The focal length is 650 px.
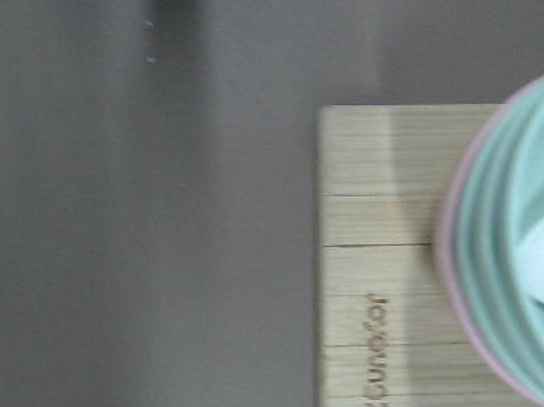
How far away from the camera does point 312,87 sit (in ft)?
1.018

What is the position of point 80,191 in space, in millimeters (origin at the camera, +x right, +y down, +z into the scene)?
(-88, -6, 295)

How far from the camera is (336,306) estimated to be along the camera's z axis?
290 mm

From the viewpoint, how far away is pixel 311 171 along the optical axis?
308mm

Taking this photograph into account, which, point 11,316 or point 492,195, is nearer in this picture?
point 492,195

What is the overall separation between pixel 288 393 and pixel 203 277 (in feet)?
0.221

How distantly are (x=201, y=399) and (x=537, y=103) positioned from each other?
0.190 meters

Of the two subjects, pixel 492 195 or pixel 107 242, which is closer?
pixel 492 195

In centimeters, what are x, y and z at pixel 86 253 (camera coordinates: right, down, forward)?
(-8.5, 2.3, 29.4)

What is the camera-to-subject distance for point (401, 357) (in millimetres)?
292

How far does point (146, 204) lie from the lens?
0.979 feet

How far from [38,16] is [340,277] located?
0.600 ft

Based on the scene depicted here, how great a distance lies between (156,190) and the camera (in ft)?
0.981

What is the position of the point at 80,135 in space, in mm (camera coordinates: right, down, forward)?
(-88, -32, 296)

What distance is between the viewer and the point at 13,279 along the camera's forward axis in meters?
0.289

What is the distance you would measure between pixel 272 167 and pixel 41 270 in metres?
0.116

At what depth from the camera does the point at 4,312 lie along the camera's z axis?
0.946ft

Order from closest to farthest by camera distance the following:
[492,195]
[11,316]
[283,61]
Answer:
[492,195]
[11,316]
[283,61]

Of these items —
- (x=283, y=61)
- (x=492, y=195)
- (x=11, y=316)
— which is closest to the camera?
(x=492, y=195)

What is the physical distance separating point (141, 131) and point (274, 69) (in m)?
0.069

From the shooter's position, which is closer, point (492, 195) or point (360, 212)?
point (492, 195)

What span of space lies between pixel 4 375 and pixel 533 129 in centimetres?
23.9

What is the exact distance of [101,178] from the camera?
0.972ft
